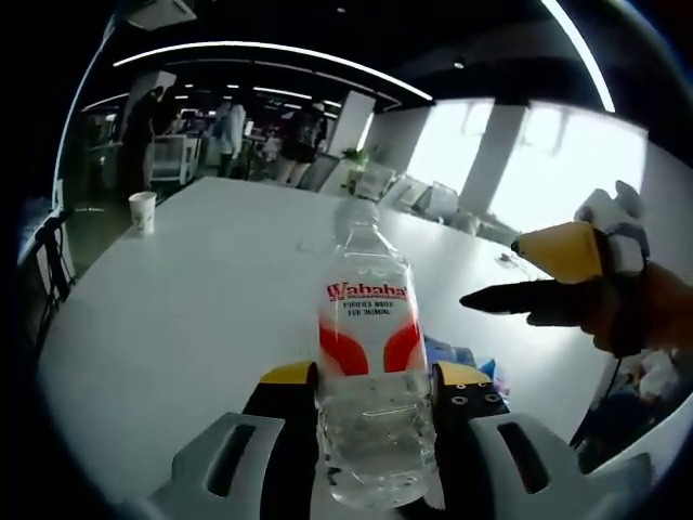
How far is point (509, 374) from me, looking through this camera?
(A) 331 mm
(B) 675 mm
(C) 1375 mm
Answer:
A
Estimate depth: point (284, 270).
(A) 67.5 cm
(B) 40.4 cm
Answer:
B
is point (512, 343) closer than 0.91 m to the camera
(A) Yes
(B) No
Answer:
A
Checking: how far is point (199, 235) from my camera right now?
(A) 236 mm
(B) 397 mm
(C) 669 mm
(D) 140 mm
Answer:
B
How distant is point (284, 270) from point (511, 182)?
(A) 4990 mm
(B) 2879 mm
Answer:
B
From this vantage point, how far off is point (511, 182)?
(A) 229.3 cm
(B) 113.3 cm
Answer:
A
